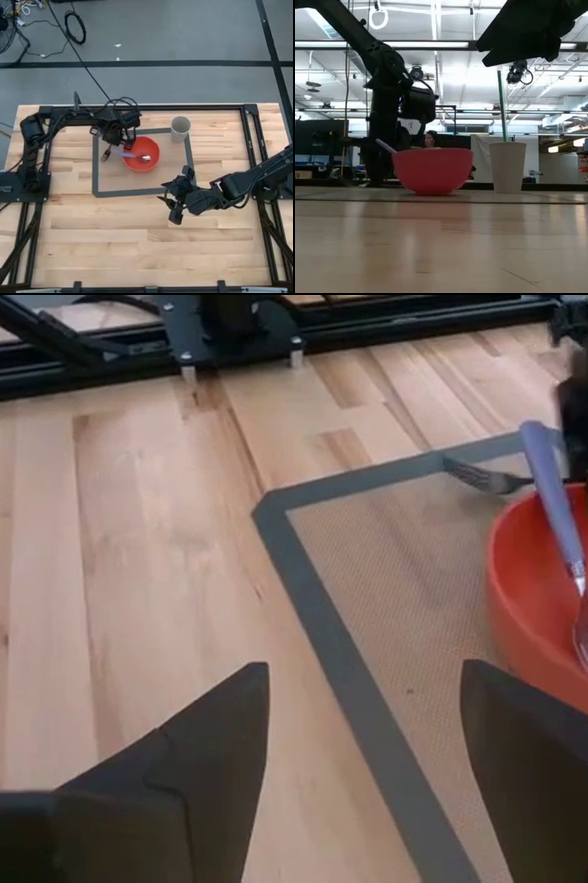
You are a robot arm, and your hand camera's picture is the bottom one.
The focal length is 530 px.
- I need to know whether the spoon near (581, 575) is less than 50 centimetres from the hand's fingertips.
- Yes.
